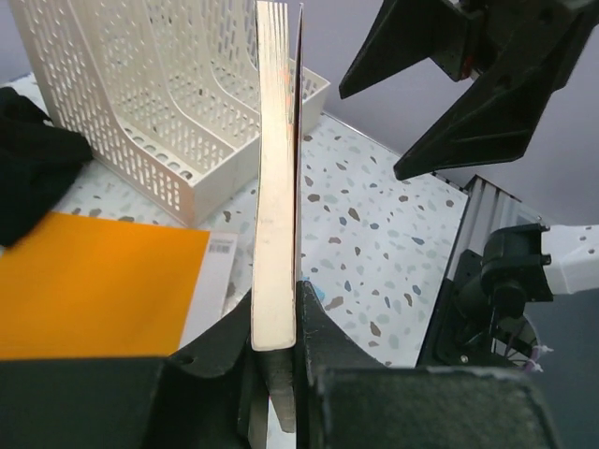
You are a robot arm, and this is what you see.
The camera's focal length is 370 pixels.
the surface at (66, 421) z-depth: 3.1 cm.
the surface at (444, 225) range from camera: 60.7 cm.
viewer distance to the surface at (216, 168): 43.4 cm.
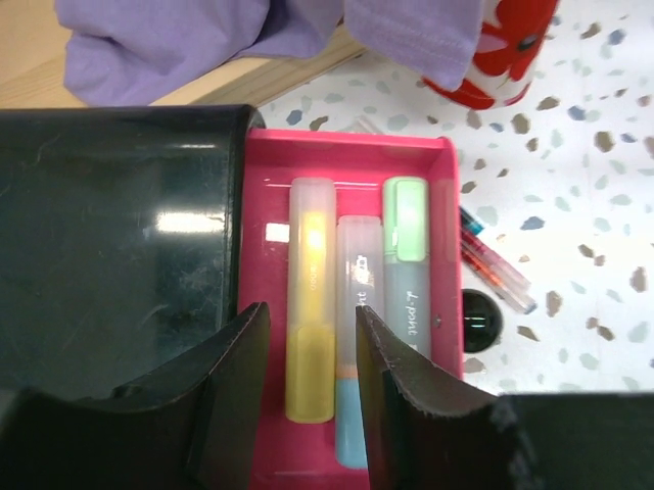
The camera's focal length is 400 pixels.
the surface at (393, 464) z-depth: 6.5 cm.
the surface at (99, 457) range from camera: 4.4 cm.
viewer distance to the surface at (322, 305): 18.6 cm.
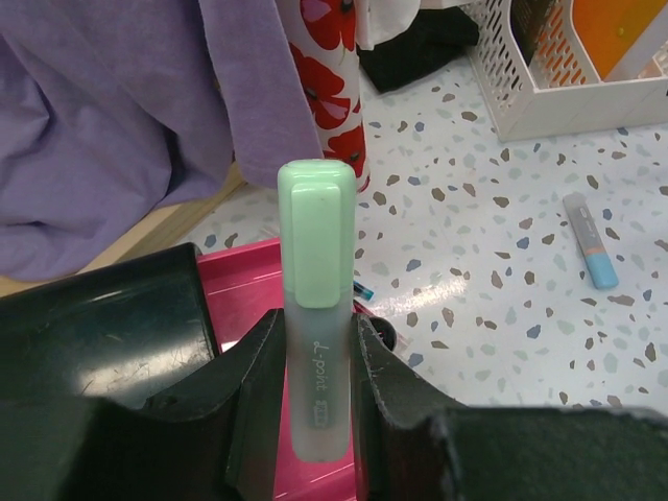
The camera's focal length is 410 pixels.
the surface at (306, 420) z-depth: 14.9 cm.
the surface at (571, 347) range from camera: 43.0 cm.
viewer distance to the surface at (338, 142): 30.8 cm.
